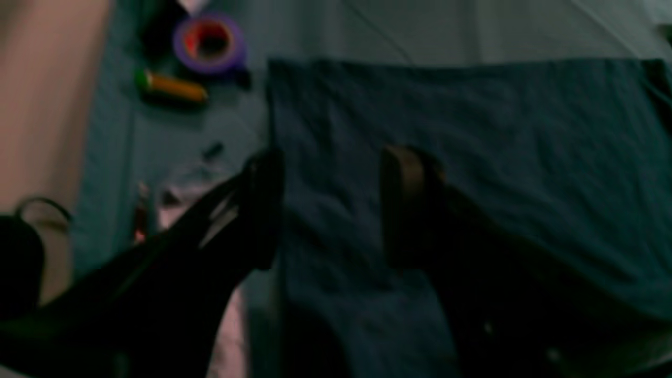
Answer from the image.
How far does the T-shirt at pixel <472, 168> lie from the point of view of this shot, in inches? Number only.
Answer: 8.7
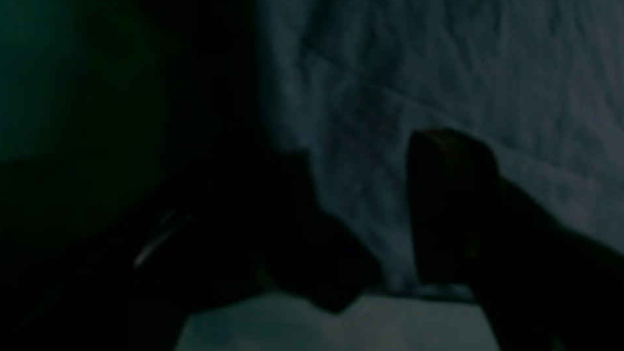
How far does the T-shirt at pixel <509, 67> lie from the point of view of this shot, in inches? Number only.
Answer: 7.0
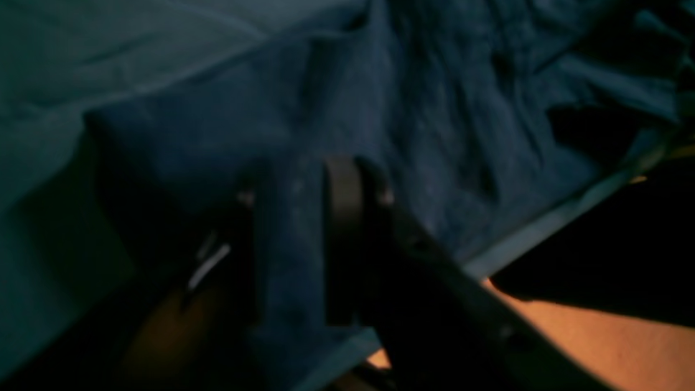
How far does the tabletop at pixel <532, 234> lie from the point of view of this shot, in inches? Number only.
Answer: 9.2
